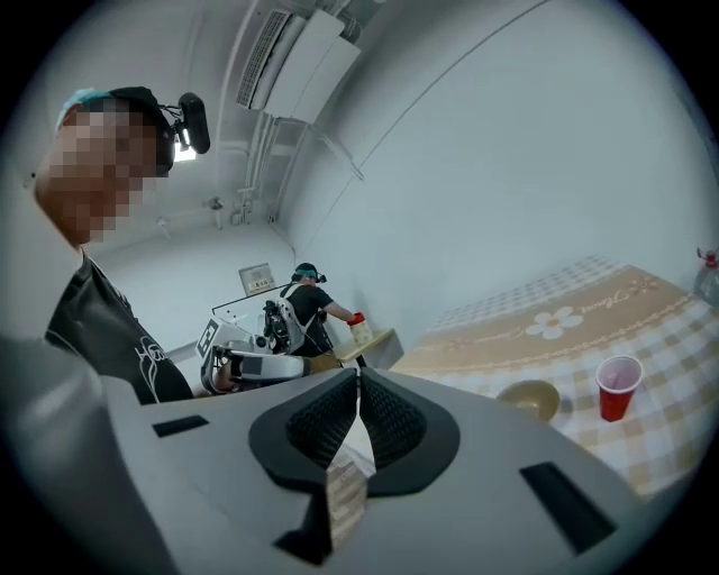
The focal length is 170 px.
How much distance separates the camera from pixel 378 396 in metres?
0.09

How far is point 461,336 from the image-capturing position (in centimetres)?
63.8

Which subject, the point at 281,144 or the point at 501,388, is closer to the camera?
the point at 501,388

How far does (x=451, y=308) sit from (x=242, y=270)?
2.66 meters

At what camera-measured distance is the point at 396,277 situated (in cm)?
141.9

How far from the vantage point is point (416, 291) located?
4.300ft

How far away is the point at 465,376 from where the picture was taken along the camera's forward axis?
0.39 m

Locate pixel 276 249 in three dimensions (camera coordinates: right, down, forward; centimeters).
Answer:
(-132.4, -59.5, 264.2)

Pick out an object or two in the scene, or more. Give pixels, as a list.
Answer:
- bowl (530, 396)
- cup (615, 386)

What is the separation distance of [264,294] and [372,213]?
1656mm

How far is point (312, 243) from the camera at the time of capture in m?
2.23

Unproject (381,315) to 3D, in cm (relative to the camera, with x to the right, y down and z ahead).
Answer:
(25.2, 29.8, 167.4)

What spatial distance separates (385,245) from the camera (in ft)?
4.58

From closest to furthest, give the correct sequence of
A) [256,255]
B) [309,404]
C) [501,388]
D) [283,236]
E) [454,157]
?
[309,404]
[501,388]
[454,157]
[256,255]
[283,236]

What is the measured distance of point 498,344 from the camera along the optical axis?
0.43 metres

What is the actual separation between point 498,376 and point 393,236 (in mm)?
1183

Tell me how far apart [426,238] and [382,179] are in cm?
60.4

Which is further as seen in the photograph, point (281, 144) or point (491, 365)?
point (281, 144)
